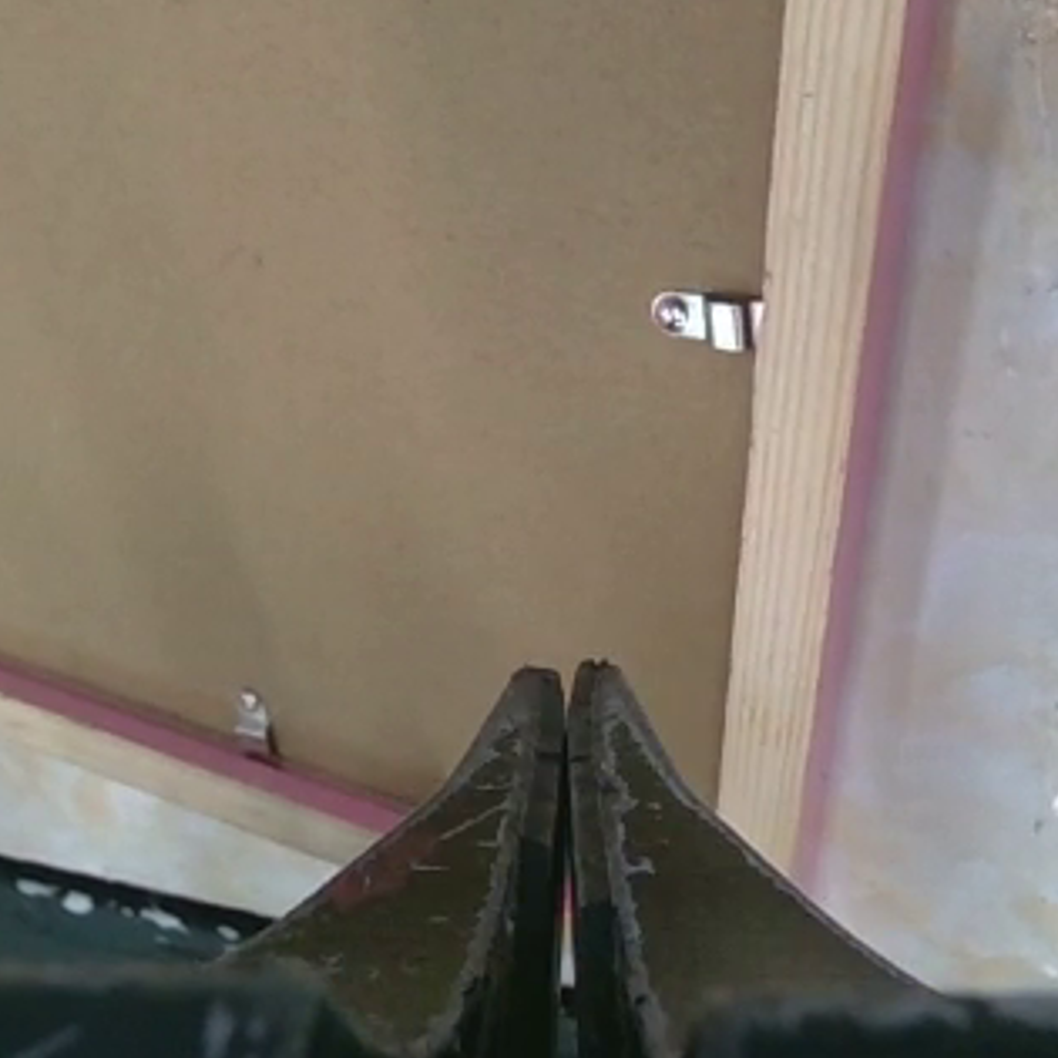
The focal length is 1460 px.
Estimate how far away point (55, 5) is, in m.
0.256
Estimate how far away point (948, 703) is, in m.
0.252
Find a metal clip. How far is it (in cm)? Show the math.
Position in the image: (720, 320)
Edges: (653, 322), (760, 322)
Size in the image = 760 - 653 = 107 px
Actual size: about 1.8 cm
Distance from the camera = focal length * actual size / size in the image = 1460 * 1.8 / 107 = 24.6 cm
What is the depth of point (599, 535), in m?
0.266
